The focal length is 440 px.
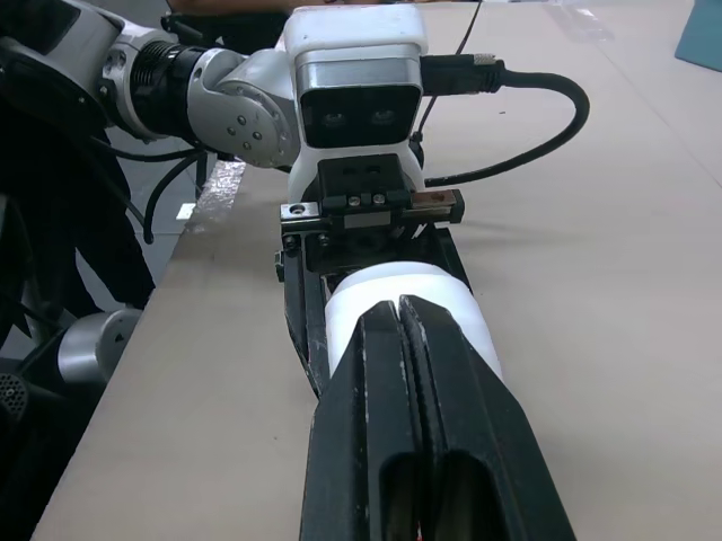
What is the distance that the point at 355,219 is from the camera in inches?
6.63

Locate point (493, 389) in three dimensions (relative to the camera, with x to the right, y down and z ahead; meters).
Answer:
(0.020, 0.018, 0.067)

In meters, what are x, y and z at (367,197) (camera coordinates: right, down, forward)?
(0.003, -0.027, 0.164)

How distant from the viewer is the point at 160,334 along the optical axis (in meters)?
0.244

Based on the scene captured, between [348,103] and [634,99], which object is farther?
[634,99]

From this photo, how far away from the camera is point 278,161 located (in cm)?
26.8

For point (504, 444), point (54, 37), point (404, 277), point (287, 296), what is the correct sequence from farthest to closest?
point (54, 37) > point (287, 296) > point (404, 277) > point (504, 444)

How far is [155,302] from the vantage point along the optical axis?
0.856 ft

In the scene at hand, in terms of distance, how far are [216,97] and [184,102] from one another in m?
0.025

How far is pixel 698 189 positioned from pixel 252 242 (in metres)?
0.321

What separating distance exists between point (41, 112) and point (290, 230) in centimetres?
18.7

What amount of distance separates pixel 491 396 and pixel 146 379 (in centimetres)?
20.6

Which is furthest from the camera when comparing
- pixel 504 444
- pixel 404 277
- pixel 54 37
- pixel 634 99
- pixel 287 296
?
pixel 634 99

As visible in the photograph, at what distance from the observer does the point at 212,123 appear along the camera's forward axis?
10.23 inches

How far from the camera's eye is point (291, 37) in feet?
0.461

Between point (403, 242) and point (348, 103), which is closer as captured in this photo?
point (348, 103)

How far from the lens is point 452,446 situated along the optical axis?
0.190 ft

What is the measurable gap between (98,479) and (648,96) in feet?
1.718

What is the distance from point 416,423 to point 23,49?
28.5 centimetres

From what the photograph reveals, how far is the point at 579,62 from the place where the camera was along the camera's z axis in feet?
1.604

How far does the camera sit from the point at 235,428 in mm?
203

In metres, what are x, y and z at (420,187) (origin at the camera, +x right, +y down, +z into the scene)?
(0.026, -0.035, 0.191)
